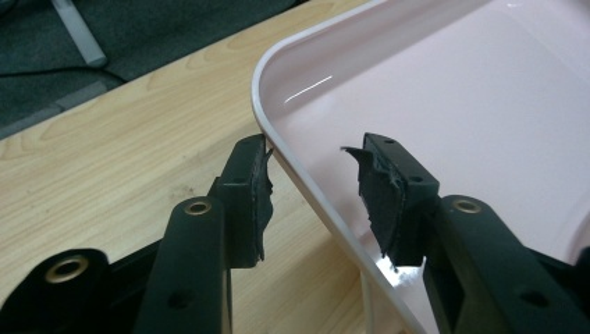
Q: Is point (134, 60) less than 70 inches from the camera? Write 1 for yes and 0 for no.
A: 1
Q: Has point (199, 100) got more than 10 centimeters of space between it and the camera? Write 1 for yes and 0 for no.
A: 1
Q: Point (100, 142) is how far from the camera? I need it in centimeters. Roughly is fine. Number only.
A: 24
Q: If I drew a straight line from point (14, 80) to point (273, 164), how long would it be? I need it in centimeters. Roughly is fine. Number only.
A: 130
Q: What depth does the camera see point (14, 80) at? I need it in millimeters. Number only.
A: 1056
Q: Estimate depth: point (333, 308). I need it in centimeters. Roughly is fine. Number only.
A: 20
